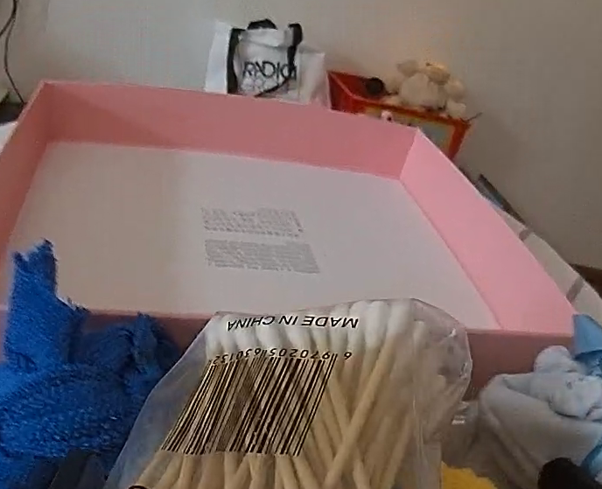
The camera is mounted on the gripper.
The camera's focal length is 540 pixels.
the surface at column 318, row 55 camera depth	1.37 meters
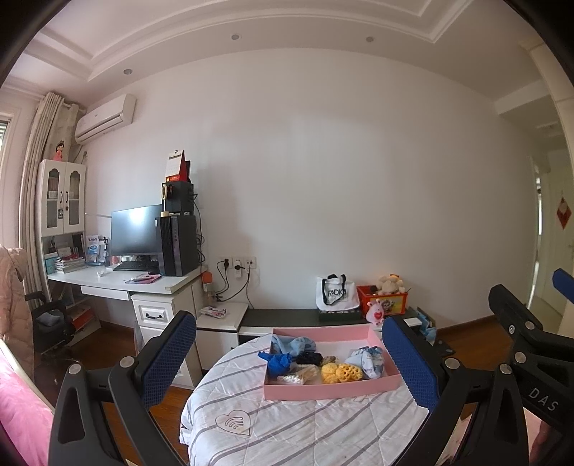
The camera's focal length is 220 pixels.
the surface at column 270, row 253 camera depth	1.60 meters
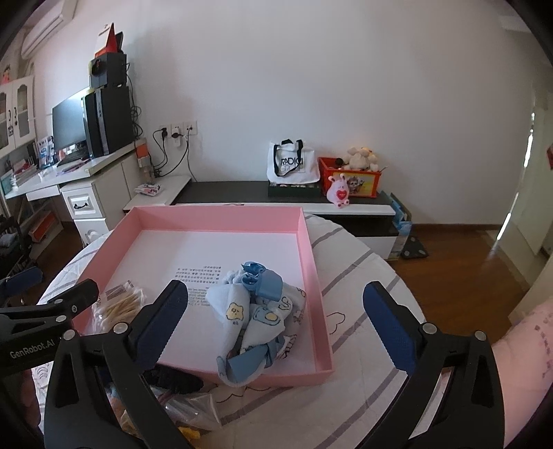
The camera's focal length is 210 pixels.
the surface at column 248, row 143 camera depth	1.22 meters
